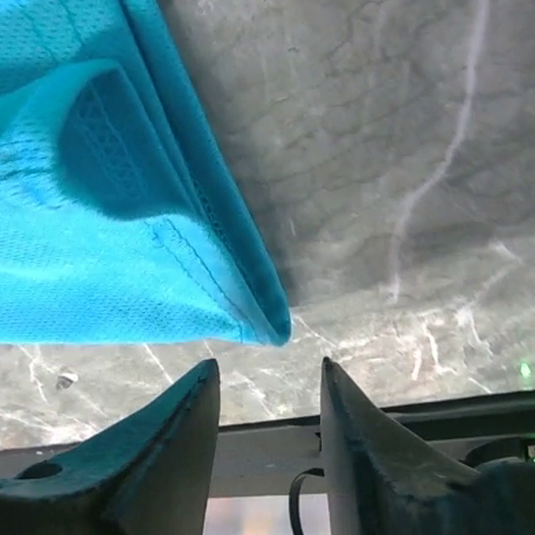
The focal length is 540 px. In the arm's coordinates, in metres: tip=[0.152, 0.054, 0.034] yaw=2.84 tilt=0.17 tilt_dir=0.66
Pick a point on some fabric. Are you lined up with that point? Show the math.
Fabric: pixel (37, 189)
Going straight down, the gripper lands at: (273, 338)
Error right in the image: about -0.030 m
Error up in the image: about 0.077 m
Image right, in the arm's axes = (cos(yaw), sin(yaw)) = (cos(2.84), sin(2.84)) = (-0.955, 0.297)
Image up, in the arm's axes = (-sin(yaw), cos(yaw)) = (-0.297, -0.955)
Move = error right * image right + error up * image up = -0.030 * (-0.955, 0.297) + 0.077 * (-0.297, -0.955) = (0.006, -0.082) m
Target = tip + move = (0.152, 0.054) + (0.006, -0.082) = (0.158, -0.028) m
Distance to move = sqrt(0.006^2 + (-0.082)^2) = 0.082 m
Lined up (within 0.02 m)? 0.082 >= 0.02, so no
